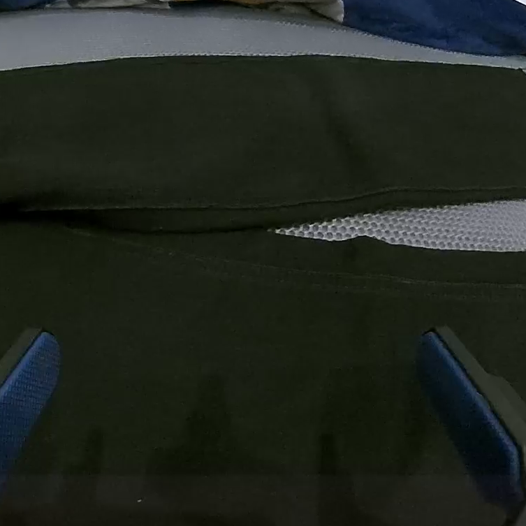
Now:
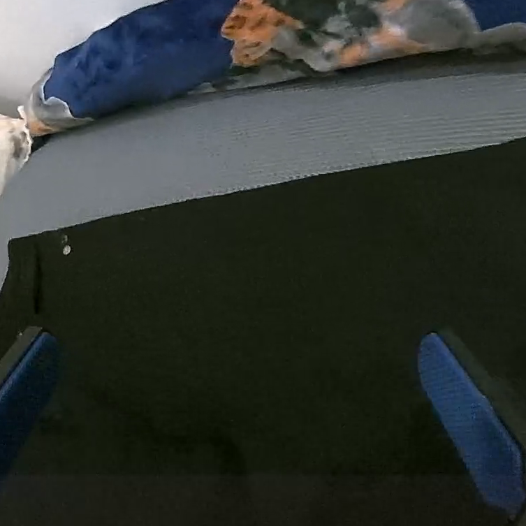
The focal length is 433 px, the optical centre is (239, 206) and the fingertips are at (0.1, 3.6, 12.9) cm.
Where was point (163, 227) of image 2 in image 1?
[16, 85]
